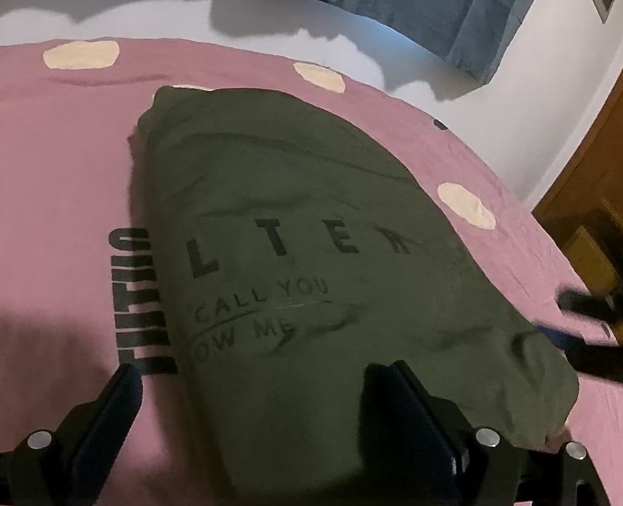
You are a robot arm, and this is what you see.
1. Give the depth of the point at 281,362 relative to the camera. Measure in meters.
I'd say 0.121 m.
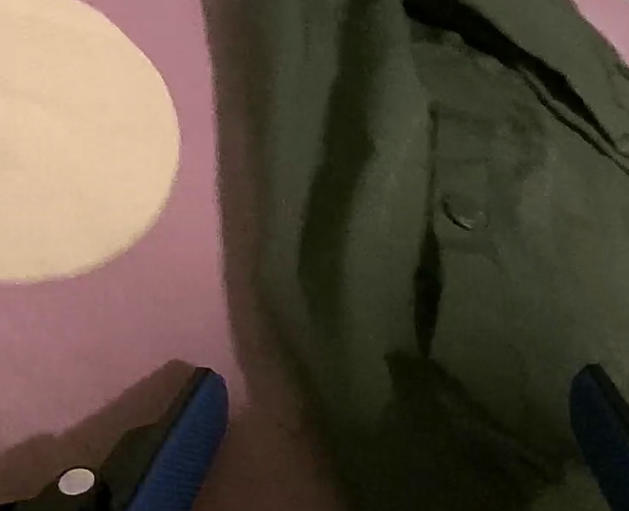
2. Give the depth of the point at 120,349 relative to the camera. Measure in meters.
I'd say 0.110 m.
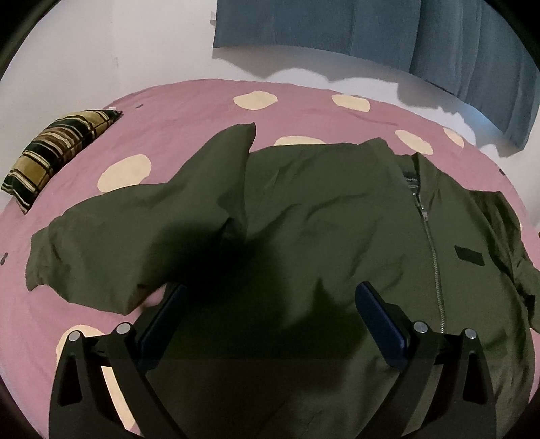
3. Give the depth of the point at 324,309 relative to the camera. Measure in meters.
I'd say 0.146 m.
